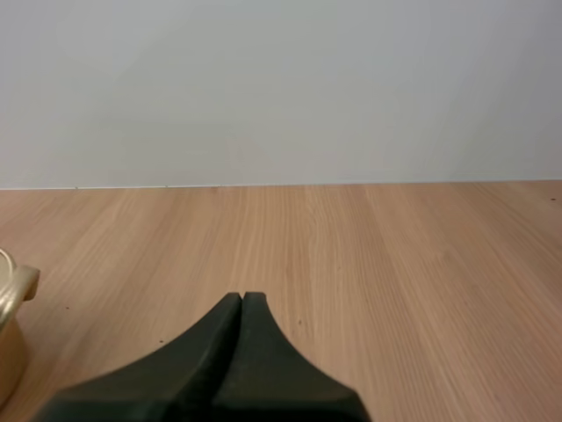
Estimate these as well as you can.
Using depth, how far is the spot at pixel (144, 105) from the spot at pixel (270, 121)?
a: 7.5 centimeters
b: 11.1 centimeters
c: 16.3 centimeters
c
I want to know how far the spot at pixel (428, 94) is from the spot at pixel (100, 348).
a: 26.2 centimeters
b: 44.8 centimeters
c: 76.4 centimeters
b
Please compute the straight-line distance between the spot at pixel (257, 71) and the spot at pixel (362, 106).
a: 35.0 centimeters
b: 13.9 centimeters
c: 22.1 centimeters
b
distance from camera to the spot at pixel (510, 348)?
a: 8.0 centimeters
b: 14.4 centimeters
c: 25.8 centimeters
d: 46.4 centimeters
c
camera to the spot at pixel (144, 105) distance pls
a: 84.1 centimeters
b: 43.7 centimeters
b
Please report the distance between the lens and the spot at pixel (428, 94).
a: 42.7 centimeters
b: 95.5 centimeters
c: 63.8 centimeters
a
